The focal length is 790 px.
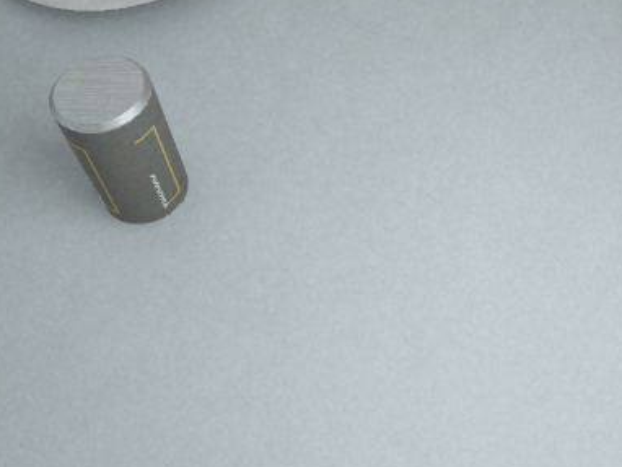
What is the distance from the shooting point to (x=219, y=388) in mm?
545

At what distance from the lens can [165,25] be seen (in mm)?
723

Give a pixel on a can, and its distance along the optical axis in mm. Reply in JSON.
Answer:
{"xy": [121, 137], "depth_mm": 523}

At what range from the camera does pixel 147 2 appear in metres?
0.709

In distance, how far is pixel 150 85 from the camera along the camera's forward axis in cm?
52.9

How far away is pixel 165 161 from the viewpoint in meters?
0.572
